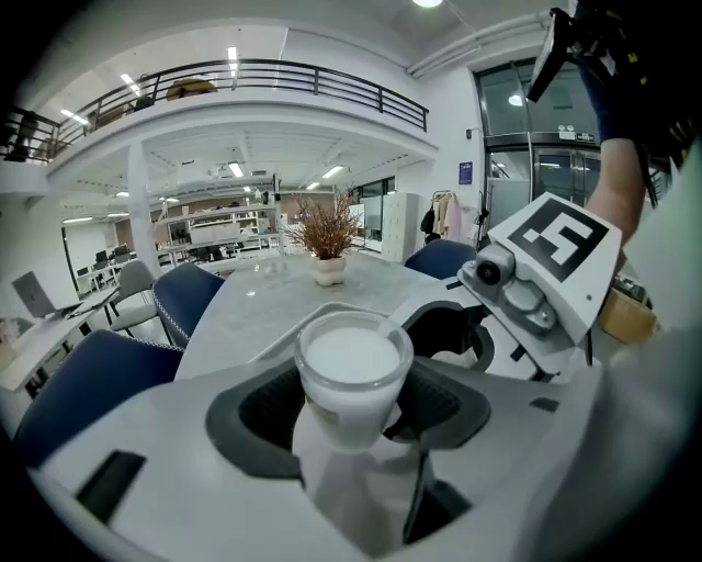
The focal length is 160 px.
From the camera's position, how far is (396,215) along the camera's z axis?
13.064ft

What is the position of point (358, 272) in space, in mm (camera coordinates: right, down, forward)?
(29, -19, 603)

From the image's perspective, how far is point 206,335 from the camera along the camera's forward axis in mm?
258

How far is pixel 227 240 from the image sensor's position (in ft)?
6.495

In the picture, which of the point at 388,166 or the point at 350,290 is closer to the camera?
the point at 350,290

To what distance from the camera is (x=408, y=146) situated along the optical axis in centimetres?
263.9

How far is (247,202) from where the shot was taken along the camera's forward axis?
2200mm

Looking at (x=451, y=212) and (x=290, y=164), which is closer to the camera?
(x=451, y=212)

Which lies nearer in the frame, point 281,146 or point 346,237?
point 346,237

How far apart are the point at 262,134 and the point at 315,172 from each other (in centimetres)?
243.1

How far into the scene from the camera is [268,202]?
2.161 m

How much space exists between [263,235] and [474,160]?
3.992m

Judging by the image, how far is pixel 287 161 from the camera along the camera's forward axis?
3680 millimetres

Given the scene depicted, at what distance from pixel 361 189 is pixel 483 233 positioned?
14.683 ft

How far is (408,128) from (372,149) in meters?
1.099

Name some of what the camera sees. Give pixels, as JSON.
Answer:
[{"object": "cup", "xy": [351, 368]}]

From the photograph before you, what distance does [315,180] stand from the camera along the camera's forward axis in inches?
194.68

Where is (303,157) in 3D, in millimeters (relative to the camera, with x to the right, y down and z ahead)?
(-1191, -3060, 3574)
